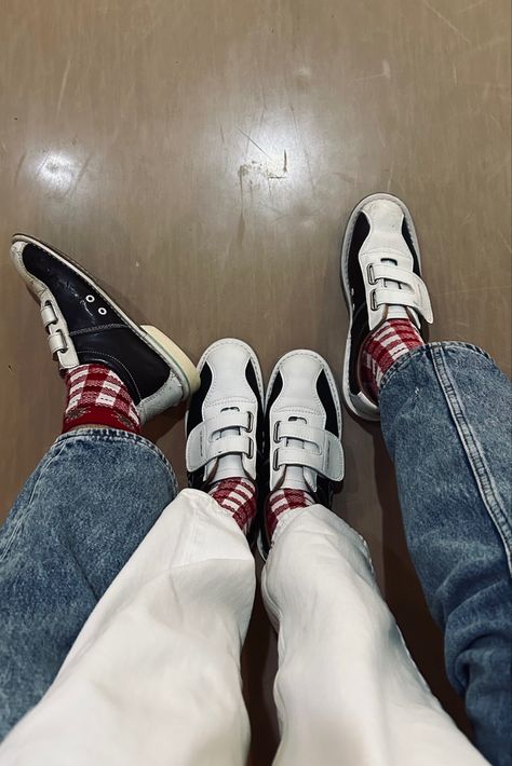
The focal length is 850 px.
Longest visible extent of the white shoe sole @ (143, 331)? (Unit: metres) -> 0.270 metres
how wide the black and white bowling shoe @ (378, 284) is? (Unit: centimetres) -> 10.1 centimetres
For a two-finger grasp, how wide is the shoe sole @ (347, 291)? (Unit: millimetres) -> 96 millimetres
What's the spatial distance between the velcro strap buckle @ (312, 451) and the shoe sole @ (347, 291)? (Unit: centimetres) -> 19.8 centimetres
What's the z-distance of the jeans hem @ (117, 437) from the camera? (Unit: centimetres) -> 84.2 centimetres
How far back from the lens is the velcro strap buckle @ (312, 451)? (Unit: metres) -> 0.986 metres
